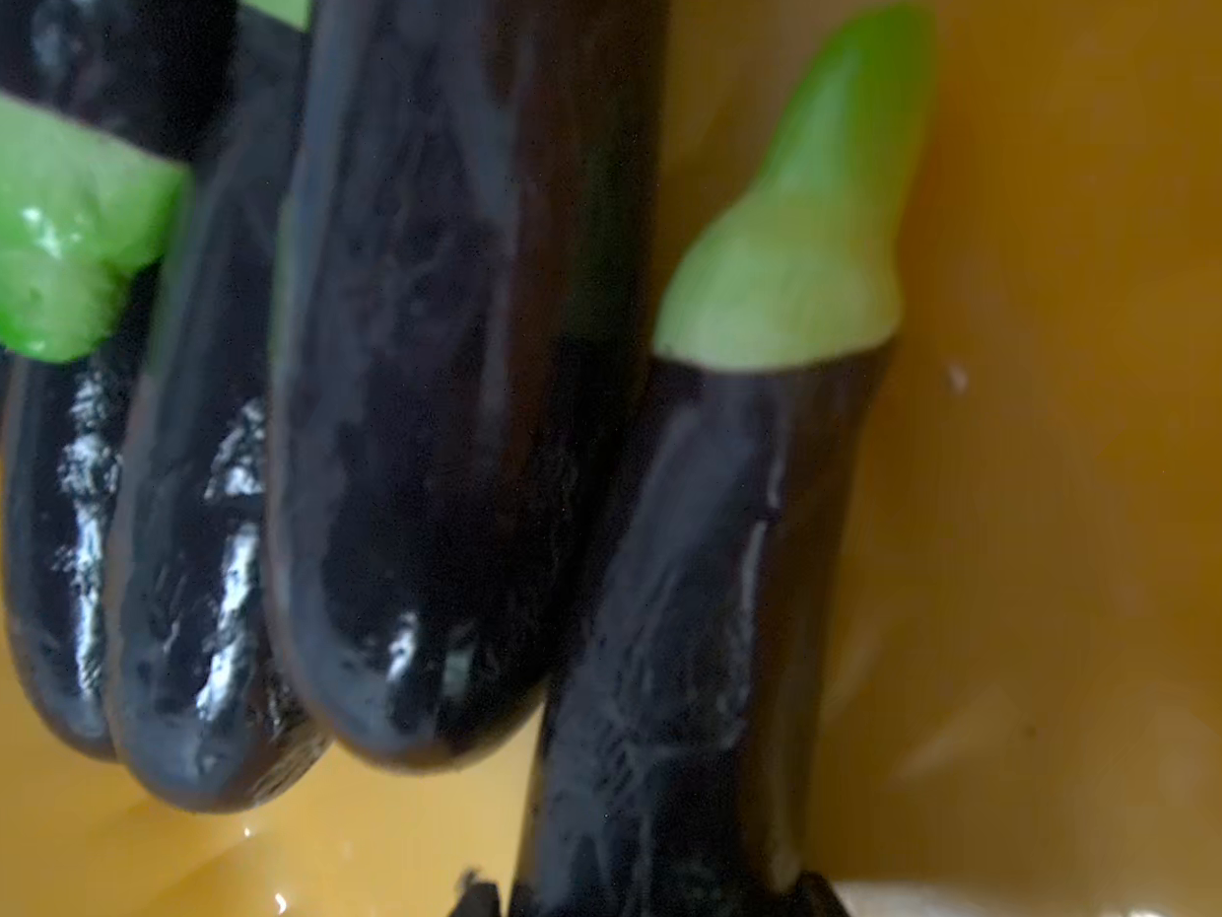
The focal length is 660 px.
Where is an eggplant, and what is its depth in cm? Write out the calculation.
Pixel: (657, 864)
Opposite edges: (589, 553), (830, 587)
Size in pixels = √((830 − 589)² + (587 − 553)²) = 243 px
Physical size ≈ 2.6 cm
Distance = focal length × physical size ÷ size in pixels = 660 × 2.6 ÷ 243 = 7.1 cm
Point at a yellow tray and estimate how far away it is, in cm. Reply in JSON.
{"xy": [1189, 799], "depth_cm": 7.5}
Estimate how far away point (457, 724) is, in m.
0.08
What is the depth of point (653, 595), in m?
0.07
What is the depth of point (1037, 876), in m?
0.09
